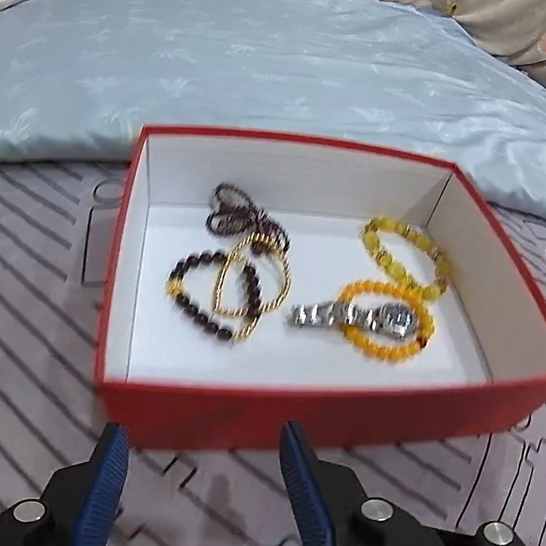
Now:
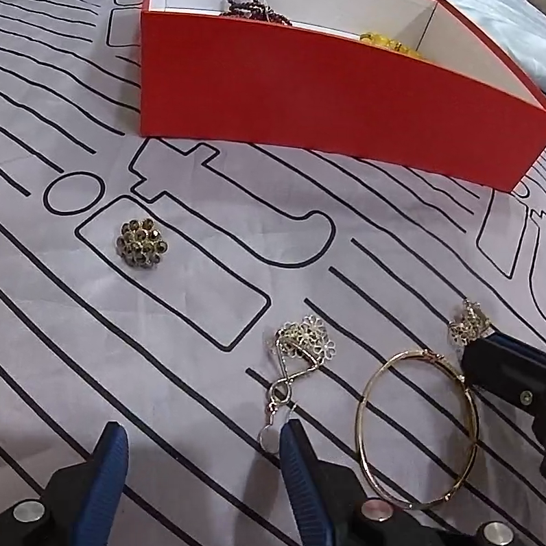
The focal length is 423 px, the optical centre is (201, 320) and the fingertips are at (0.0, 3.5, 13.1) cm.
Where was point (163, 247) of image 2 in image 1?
out of view
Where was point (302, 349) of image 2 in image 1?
out of view
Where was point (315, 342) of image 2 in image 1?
out of view
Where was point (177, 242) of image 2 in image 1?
out of view
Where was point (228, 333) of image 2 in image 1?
out of view
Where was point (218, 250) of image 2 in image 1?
out of view
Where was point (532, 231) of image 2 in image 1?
[524, 476]
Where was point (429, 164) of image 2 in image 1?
[421, 438]
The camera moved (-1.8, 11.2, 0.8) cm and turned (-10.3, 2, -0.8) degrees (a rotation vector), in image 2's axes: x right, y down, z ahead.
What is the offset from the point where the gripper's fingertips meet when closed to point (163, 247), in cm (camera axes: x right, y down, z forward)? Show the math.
Match in image 1: out of view, so can't triangulate
Depth ≈ 15.1 cm
Right of the camera = (x - centre x) × depth / focal length = (163 - 201) × 15.1 / 423 = -1.4 cm
Down from the camera = (y - centre y) × depth / focal length = (247 - 320) × 15.1 / 423 = -2.6 cm
Offset = (right, down, depth) - fingertips = (-1.4, -2.6, 15.1) - (0.0, 3.5, 13.1) = (-1.4, -6.1, 2.0) cm
Between the fingers? no
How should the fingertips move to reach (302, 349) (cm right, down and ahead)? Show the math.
Match in image 1: out of view, so can't triangulate
Depth ≈ 14.6 cm
Right of the camera = (x - centre x) × depth / focal length = (302 - 201) × 14.6 / 423 = 3.5 cm
Down from the camera = (y - centre y) × depth / focal length = (349 - 320) × 14.6 / 423 = 1.0 cm
Offset = (right, down, depth) - fingertips = (3.5, 1.0, 14.6) - (0.0, 3.5, 13.1) = (3.5, -2.5, 1.5) cm
Between the fingers? no
